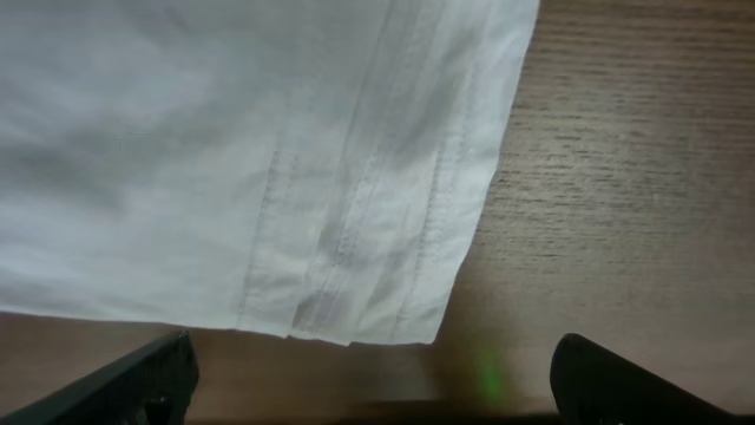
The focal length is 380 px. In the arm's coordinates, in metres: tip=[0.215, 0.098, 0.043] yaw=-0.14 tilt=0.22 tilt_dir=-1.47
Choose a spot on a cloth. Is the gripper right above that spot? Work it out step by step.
Cloth: pixel (250, 142)
Going straight down, the gripper lands at: (366, 217)
Gap right in the picture ≈ -0.036 m
Gap up in the picture ≈ 0.031 m
Picture right, in the arm's axes = (cos(yaw), sin(yaw)) = (cos(-0.14), sin(-0.14)) = (0.990, -0.140)
Picture up, in the arm's axes = (-sin(yaw), cos(yaw)) = (0.140, 0.990)
Move = gap right * picture right + gap up * picture up = -0.036 * (0.990, -0.140) + 0.031 * (0.140, 0.990) = (-0.031, 0.036) m
New position = tip + move = (0.215, 0.098) + (-0.031, 0.036) = (0.184, 0.134) m
Length of the move = sqrt((-0.031)^2 + 0.036^2) = 0.048 m
Lined up (within 0.02 m)? 0.048 >= 0.02, so no
